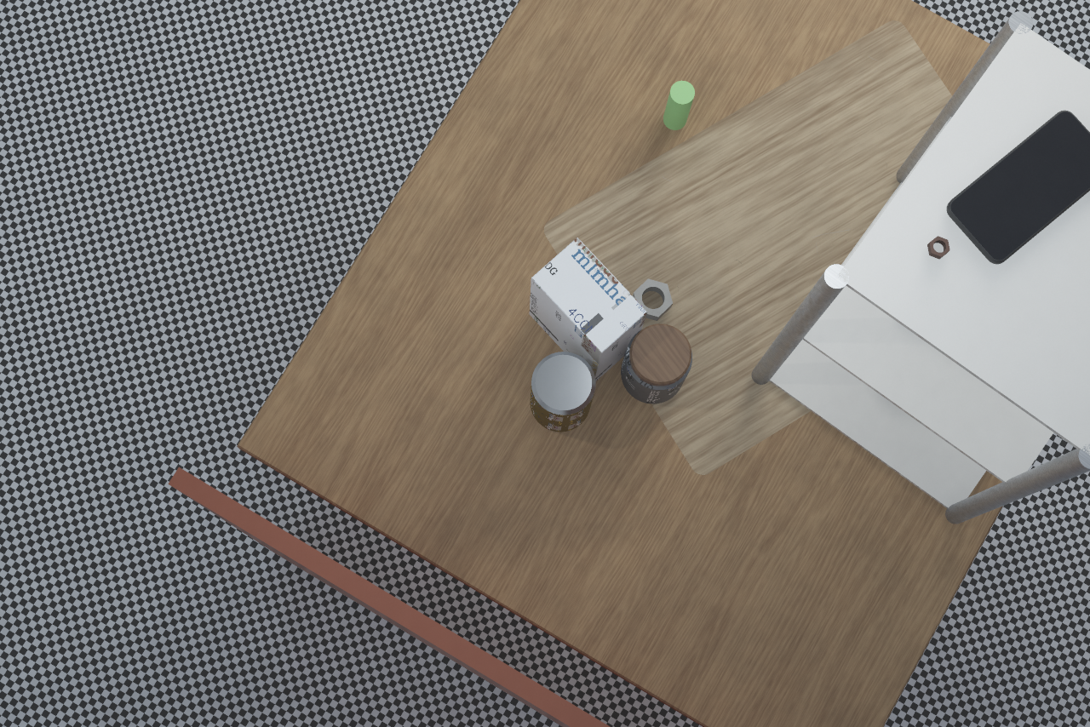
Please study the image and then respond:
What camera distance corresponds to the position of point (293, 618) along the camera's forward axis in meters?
2.538

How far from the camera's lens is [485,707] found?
2520 mm

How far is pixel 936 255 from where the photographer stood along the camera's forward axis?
147.8cm

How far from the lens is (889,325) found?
170.2 centimetres

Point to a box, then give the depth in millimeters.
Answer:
[585,307], 1760 millimeters

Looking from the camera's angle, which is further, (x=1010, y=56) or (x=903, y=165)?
(x=903, y=165)

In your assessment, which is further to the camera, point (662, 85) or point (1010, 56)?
point (662, 85)

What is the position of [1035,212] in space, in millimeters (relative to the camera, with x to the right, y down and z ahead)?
(415, -128, 1485)

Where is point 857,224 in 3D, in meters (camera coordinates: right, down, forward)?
(0.349, -0.155, 1.959)

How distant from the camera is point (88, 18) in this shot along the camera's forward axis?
270.6 centimetres

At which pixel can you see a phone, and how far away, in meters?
(1025,188), 1.489 meters

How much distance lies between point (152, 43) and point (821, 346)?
1411 millimetres

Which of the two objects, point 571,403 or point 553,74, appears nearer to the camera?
point 571,403

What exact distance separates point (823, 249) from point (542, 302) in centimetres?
34.8

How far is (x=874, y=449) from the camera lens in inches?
74.97

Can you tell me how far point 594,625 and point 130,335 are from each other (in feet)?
3.448

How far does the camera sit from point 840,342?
1697 millimetres

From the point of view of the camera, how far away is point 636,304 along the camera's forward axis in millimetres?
1762

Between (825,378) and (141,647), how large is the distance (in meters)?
1.144
